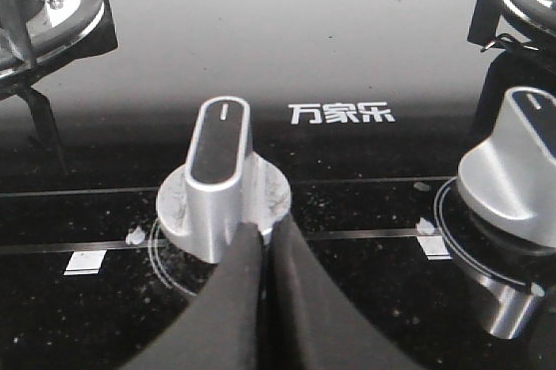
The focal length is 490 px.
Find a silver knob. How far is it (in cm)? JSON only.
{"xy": [225, 186], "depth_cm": 12.8}
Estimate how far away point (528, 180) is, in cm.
14.5
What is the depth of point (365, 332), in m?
0.062
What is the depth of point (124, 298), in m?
0.149
